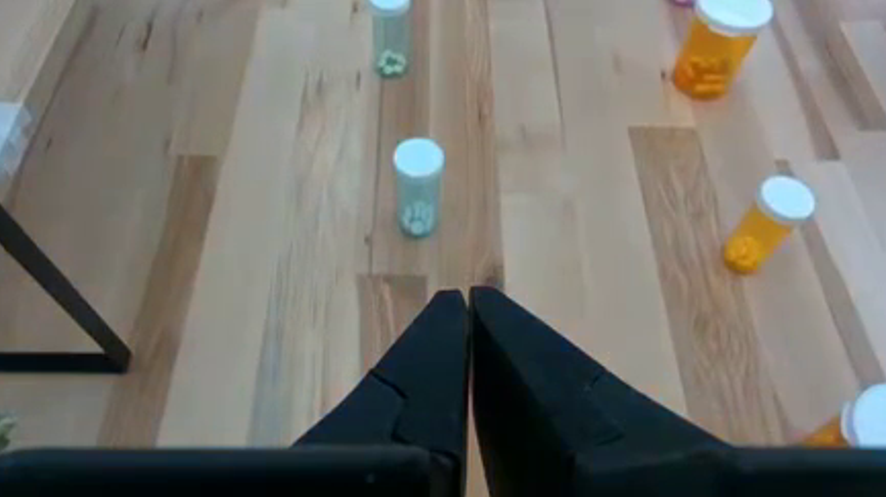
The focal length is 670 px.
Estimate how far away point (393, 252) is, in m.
0.387
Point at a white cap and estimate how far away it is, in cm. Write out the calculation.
Location: (735, 9)
Edge pixels: (696, 9), (772, 9)
Size in the image = 772 - 696 = 76 px
Actual size: about 4.5 cm
Depth = focal length * actual size / size in the image = 670 * 4.5 / 76 = 39.7 cm
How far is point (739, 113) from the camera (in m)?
0.448
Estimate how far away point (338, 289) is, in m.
0.373
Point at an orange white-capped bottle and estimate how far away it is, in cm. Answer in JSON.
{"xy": [780, 207], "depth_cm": 33.1}
